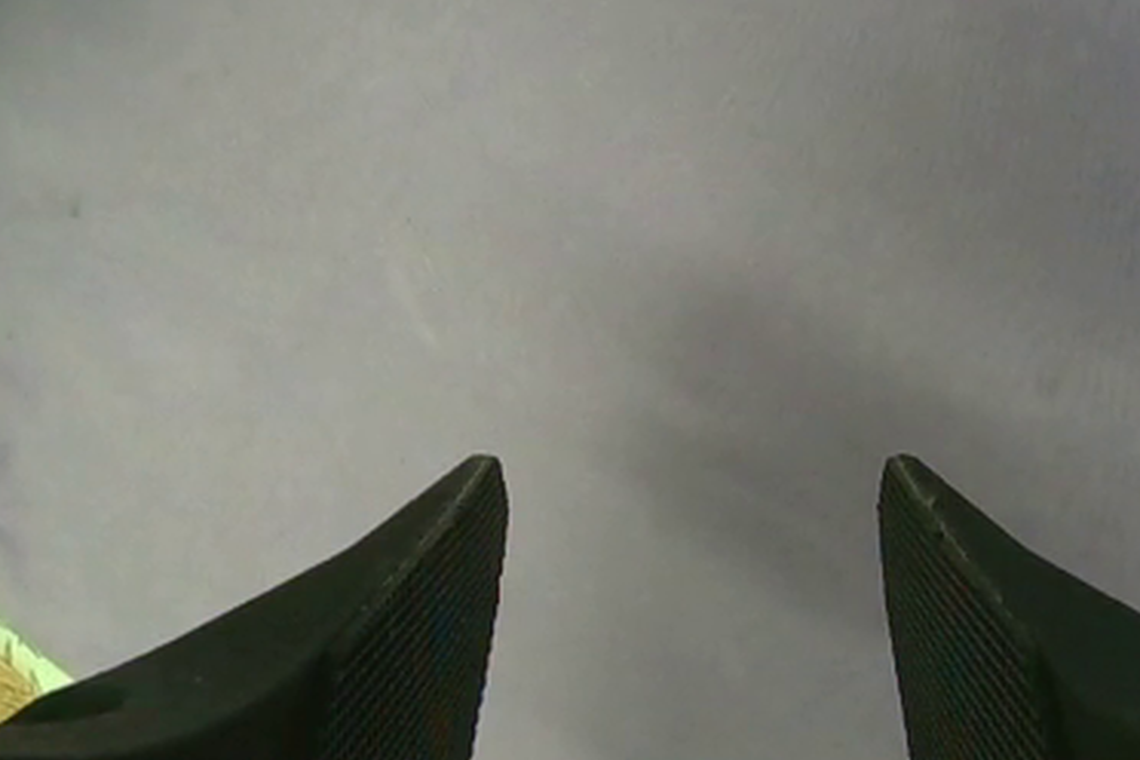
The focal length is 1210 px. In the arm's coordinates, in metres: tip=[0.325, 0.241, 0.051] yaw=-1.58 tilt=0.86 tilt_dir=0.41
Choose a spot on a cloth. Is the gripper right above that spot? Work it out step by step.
Cloth: pixel (694, 53)
Going straight down, the gripper lands at: (793, 432)
Gap right in the picture ≈ -0.016 m
Gap up in the picture ≈ 0.056 m
Picture right, in the arm's axes = (cos(yaw), sin(yaw)) = (cos(-1.58), sin(-1.58)) = (-0.009, -1.000)
Picture up, in the arm's axes = (-sin(yaw), cos(yaw)) = (1.000, -0.009)
Move = gap right * picture right + gap up * picture up = -0.016 * (-0.009, -1.000) + 0.056 * (1.000, -0.009) = (0.056, 0.015) m
Target = tip + move = (0.325, 0.241) + (0.056, 0.015) = (0.381, 0.256) m
Length of the move = sqrt(0.056^2 + 0.015^2) = 0.058 m
Lined up (within 0.02 m)? 0.058 >= 0.02, so no
